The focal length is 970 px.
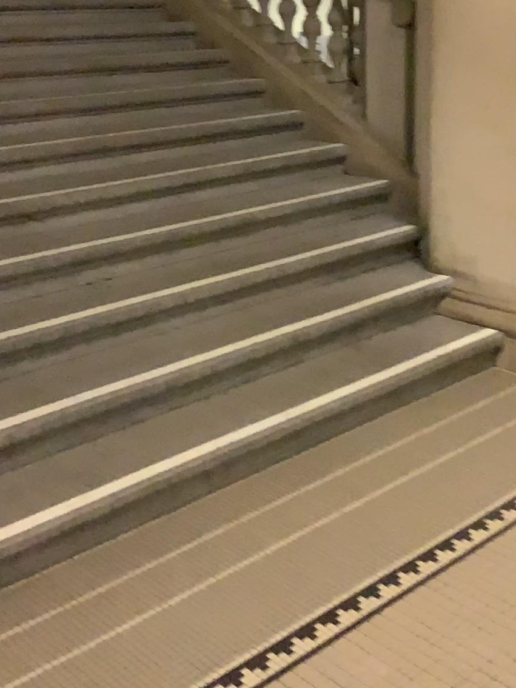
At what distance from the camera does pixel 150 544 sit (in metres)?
2.86

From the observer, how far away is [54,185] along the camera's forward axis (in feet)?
13.4

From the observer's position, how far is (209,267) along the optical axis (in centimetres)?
395

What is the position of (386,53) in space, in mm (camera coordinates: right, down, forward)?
(652, -1468, 4759)

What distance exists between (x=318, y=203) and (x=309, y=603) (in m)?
2.41

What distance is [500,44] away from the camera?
3.75 meters

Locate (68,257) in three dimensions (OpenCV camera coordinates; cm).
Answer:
(-74, -34, 376)

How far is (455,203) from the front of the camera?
13.6 ft

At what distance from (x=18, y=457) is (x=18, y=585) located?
43cm

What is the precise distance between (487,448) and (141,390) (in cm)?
120

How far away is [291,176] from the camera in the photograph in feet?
15.2

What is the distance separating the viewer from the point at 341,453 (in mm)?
3370

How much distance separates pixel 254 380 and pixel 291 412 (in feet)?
0.71

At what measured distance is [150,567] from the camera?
2.76 meters

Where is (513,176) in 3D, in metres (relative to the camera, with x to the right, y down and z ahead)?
(1.05, -0.68, 3.87)

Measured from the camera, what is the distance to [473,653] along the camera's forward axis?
235 centimetres
